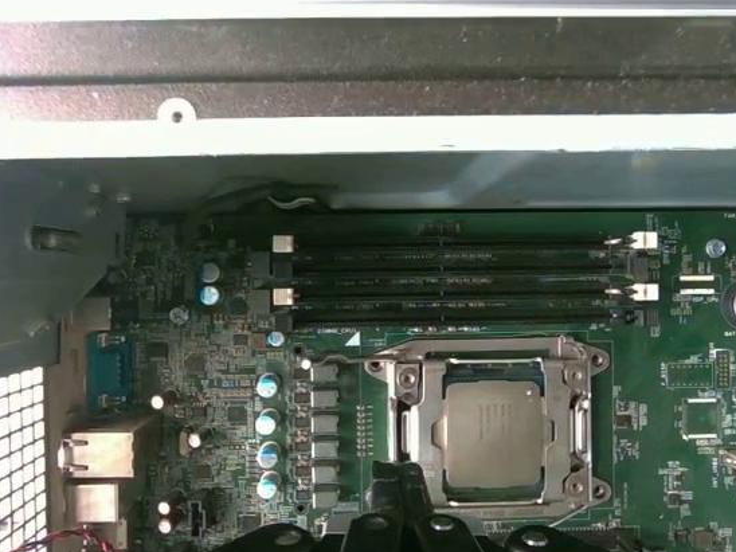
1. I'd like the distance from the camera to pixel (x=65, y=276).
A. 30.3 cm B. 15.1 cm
B
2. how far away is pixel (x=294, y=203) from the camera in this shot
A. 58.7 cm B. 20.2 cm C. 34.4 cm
B
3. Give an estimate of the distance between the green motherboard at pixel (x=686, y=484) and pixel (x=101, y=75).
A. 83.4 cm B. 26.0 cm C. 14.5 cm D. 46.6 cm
B
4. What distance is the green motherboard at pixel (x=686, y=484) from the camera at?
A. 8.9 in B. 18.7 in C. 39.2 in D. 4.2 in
A
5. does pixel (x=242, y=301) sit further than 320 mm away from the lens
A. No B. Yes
A
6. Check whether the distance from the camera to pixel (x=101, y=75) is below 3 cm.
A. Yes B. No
B
